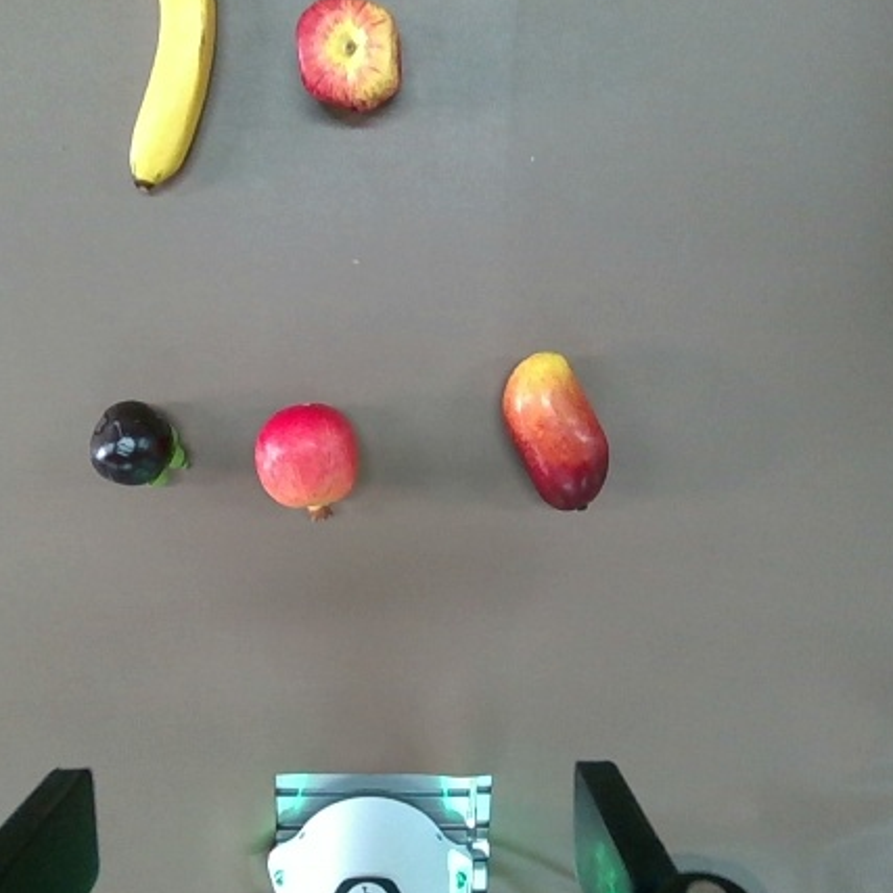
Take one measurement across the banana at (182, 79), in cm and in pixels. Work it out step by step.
True size ≈ 3.6 cm
Opposite edges: (152, 76), (208, 83)
Apparent size = sqrt((208 - 152)^2 + (83 - 76)^2) = 56 px
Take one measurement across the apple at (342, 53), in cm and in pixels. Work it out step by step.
True size ≈ 6.3 cm
Opposite edges: (298, 53), (398, 53)
Apparent size = 398 - 298 = 100 px
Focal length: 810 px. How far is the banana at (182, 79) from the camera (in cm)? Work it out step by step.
Distance = focal length * true size / apparent size = 810 * 3.6 / 56 = 52.1 cm
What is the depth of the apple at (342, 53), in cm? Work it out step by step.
Distance = focal length * true size / apparent size = 810 * 6.3 / 100 = 51.0 cm
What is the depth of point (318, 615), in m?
0.684
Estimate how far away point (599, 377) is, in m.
0.623
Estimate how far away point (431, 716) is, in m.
0.714
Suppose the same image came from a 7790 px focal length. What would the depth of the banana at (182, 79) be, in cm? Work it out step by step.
Distance = focal length * true size / apparent size = 7790 * 3.6 / 56 = 500.8 cm
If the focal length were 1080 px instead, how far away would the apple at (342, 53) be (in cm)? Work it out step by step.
Distance = focal length * true size / apparent size = 1080 * 6.3 / 100 = 68.0 cm
